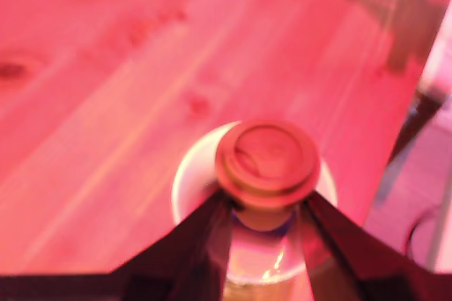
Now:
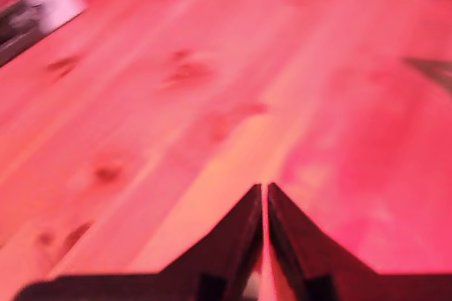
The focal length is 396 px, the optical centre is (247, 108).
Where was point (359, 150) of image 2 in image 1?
[279, 57]
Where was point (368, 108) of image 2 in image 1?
[291, 22]
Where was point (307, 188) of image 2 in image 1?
[225, 88]
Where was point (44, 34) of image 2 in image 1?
out of view
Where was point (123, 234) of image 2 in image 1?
[23, 126]
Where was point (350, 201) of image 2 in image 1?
[267, 100]
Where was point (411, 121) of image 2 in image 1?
[330, 34]
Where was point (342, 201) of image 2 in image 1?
[259, 99]
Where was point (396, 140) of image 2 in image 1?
[315, 49]
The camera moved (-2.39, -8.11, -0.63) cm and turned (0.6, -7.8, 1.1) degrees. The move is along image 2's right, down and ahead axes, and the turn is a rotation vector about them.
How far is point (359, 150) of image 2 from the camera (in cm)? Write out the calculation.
Match in image 1: (279, 57)
Lens distortion: small
With the camera's turn undone = (279, 57) rotated by (-0.6, 7.8, -1.1) degrees = (333, 59)
Shift in y = 59 − 150 = -91 px
Pixels from centre = 59 − 108 = -49 px
Depth = (focal length × move down − pixels from centre × move ahead) ÷ shift = (396 × (-8.11) − (-49) × (-0.63)) ÷ (-91) = (-3211.56 − 30.87) ÷ (-91) = -3242.43 ÷ (-91) = 35.6 cm
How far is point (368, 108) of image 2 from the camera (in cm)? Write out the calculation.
Match in image 1: (291, 22)
Lens distortion: small
With the camera's turn undone = (291, 22) rotated by (-0.6, 7.8, -1.1) degrees = (345, 23)
Shift in y = 23 − 108 = -85 px
Pixels from centre = 23 − 108 = -85 px
Depth = (focal length × move down − pixels from centre × move ahead) ÷ shift = (396 × (-8.11) − (-85) × (-0.63)) ÷ (-85) = (-3211.56 − 53.55) ÷ (-85) = -3265.11 ÷ (-85) = 38.4 cm
